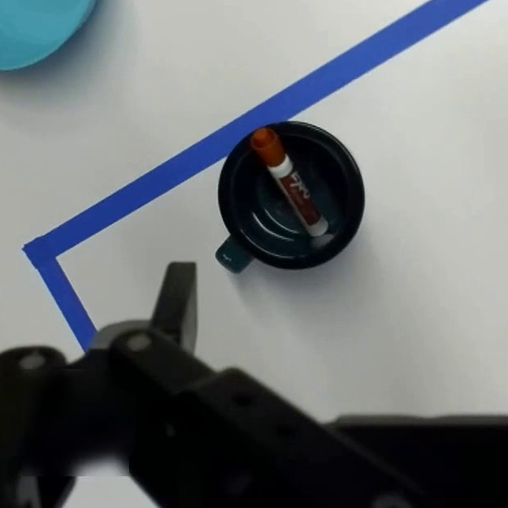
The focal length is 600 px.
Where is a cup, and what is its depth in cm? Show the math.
Location: (271, 240)
Opposite edges: (218, 197), (364, 197)
Span in pixels = 364 - 218 = 146 px
Real span ≈ 10.3 cm
Distance from the camera = focal length · real span / span in pixels = 600 · 10.3 / 146 = 42.3 cm
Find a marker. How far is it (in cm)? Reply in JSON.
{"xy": [267, 147], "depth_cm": 39.9}
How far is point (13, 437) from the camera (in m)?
0.09
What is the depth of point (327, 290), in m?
0.51
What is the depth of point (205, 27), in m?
0.51
